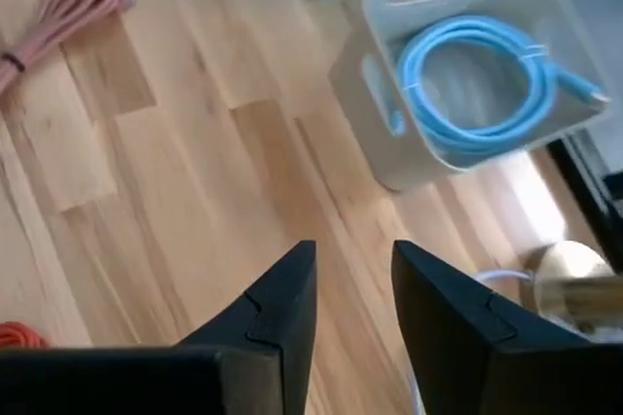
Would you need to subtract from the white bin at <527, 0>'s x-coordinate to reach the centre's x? yes
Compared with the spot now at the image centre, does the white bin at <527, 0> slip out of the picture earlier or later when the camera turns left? earlier
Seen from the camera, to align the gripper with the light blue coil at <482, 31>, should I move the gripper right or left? right
